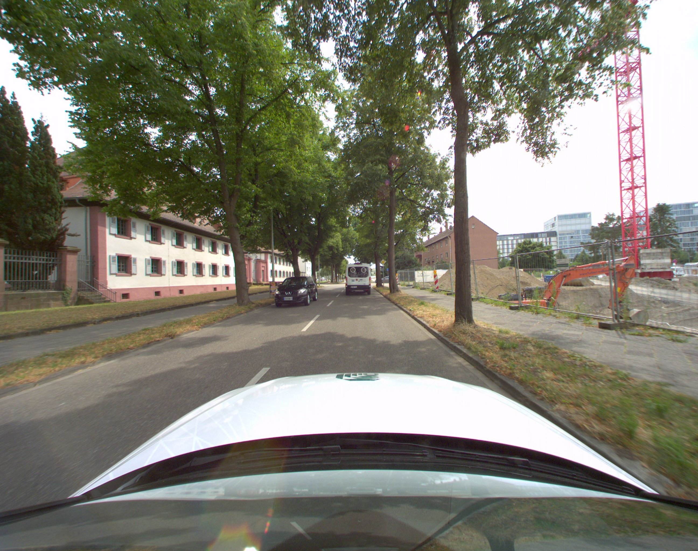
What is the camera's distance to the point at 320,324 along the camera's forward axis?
8141mm

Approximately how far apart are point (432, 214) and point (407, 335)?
13.1 meters

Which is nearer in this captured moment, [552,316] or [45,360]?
[45,360]

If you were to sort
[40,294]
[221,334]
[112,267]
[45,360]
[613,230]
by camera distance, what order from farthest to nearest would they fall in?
[613,230] → [112,267] → [40,294] → [221,334] → [45,360]

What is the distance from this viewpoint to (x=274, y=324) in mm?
8464

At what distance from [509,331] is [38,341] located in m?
11.3

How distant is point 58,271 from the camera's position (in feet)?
53.2

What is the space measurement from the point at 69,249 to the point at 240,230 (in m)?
12.8

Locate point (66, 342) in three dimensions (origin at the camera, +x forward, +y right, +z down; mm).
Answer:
(6525, -7171, 1690)

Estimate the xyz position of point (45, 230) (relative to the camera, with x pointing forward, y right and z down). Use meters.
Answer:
(15.05, -17.77, -2.50)

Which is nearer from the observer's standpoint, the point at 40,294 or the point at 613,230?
the point at 40,294

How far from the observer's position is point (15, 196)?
14172 mm

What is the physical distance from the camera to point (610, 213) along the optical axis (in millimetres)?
71981

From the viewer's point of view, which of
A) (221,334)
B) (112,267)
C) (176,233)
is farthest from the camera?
(176,233)

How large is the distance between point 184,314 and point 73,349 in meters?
5.69

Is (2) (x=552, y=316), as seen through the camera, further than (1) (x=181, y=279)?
No

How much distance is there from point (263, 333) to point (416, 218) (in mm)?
16768

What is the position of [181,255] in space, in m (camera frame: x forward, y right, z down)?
(27.05, -17.86, -1.83)

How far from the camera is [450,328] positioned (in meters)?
6.15

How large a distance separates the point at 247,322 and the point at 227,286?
3054cm

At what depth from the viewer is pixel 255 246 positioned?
29496 mm

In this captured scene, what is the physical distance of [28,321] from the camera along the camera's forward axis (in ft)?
28.4

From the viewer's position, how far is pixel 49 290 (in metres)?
15.6
